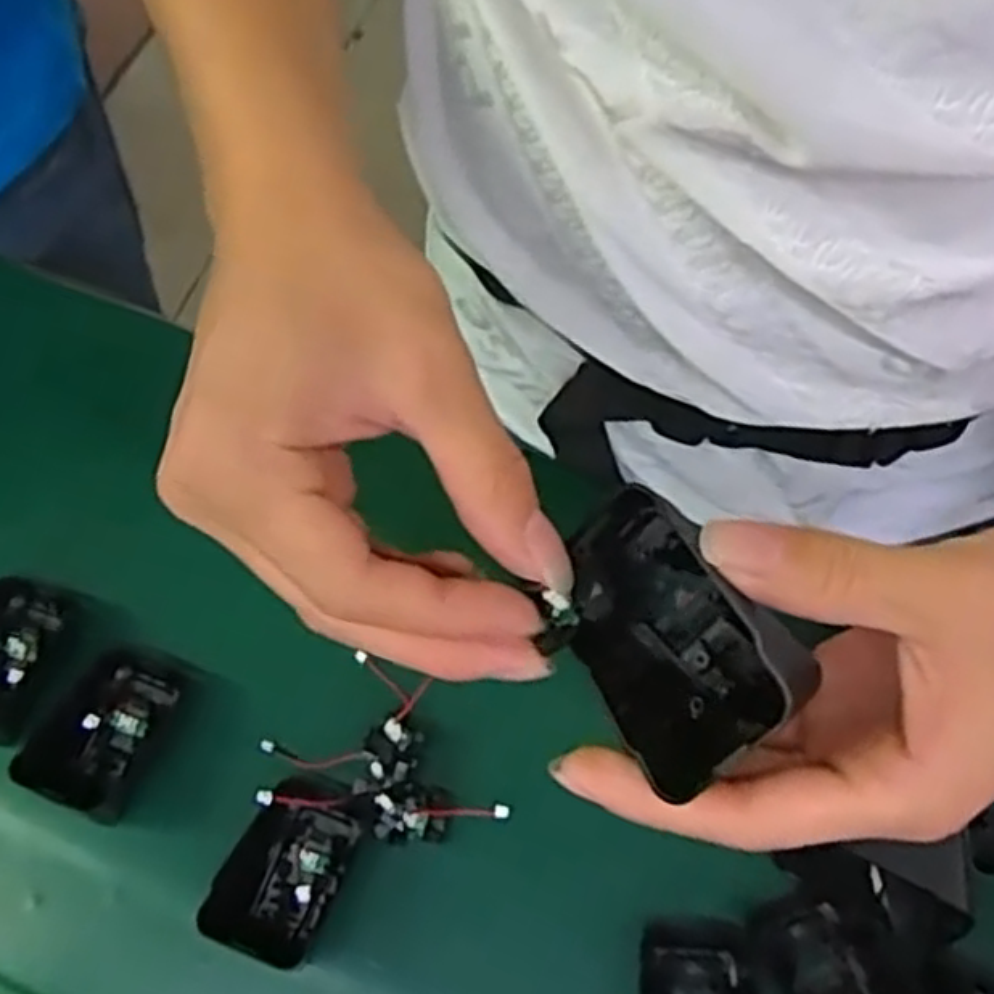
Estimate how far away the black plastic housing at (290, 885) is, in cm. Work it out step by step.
Endpoints: (328, 780), (242, 952)
True size ~ 7.6 cm
Size in the image = sqrt((328 - 242)**2 + (952 - 780)**2) = 192 px
Focal length ~ 1050 px
Distance = focal length * true size / size in the image = 1050 * 7.6 / 192 = 41.6 cm
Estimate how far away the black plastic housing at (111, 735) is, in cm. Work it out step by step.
Endpoints: (150, 653), (55, 803)
True size ~ 7.4 cm
Size in the image = sqrt((150 - 55)**2 + (803 - 653)**2) = 178 px
Distance = focal length * true size / size in the image = 1050 * 7.4 / 178 = 43.7 cm
